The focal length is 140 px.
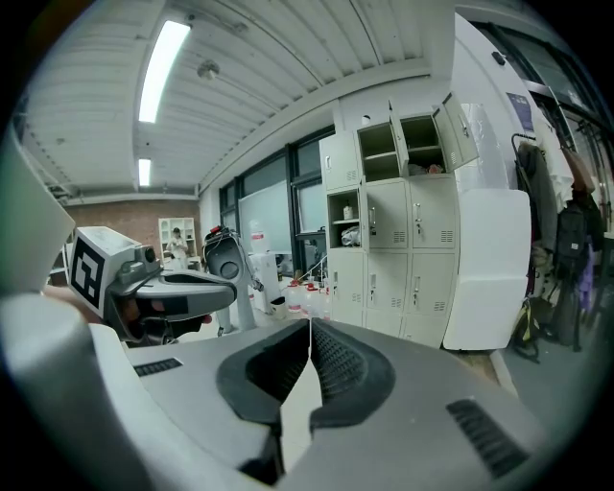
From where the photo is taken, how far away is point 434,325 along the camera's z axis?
2.442 feet

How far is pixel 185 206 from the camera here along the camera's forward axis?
12.270ft

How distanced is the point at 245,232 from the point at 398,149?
3.295m

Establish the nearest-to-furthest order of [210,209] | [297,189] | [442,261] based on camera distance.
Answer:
[442,261]
[297,189]
[210,209]

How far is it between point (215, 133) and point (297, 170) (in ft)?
5.371

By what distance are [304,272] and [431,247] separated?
1959mm

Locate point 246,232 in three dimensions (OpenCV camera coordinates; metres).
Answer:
(-1.474, -0.343, 3.250)

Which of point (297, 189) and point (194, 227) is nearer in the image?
point (297, 189)

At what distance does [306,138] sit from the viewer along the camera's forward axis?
2.018 meters

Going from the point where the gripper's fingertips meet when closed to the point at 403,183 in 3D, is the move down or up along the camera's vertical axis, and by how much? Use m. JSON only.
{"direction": "up", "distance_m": 0.456}

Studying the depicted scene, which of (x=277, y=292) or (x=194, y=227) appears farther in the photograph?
(x=194, y=227)

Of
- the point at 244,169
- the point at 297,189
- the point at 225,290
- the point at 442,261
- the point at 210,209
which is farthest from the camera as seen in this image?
the point at 210,209

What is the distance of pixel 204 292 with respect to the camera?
0.128 m

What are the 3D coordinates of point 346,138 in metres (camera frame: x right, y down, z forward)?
(0.290, -0.832, 0.945)

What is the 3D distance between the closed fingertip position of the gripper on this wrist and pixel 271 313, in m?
2.153

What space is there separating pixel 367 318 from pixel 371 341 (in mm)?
1167

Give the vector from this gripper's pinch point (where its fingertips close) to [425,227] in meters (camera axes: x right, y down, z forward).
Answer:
(0.716, -0.171, 0.639)

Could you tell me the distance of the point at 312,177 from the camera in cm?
194.9

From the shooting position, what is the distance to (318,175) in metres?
1.890

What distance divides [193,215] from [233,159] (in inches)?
107.57

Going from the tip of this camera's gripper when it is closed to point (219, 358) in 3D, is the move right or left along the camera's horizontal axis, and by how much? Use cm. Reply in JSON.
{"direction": "left", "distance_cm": 3.0}

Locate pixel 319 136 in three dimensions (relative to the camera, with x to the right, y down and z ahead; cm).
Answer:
(17.0, -171.1, 193.4)

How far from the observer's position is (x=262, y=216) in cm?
283.7

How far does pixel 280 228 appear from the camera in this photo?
258.2cm

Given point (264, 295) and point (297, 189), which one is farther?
point (297, 189)

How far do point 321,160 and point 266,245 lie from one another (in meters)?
1.404

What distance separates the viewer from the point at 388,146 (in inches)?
39.64
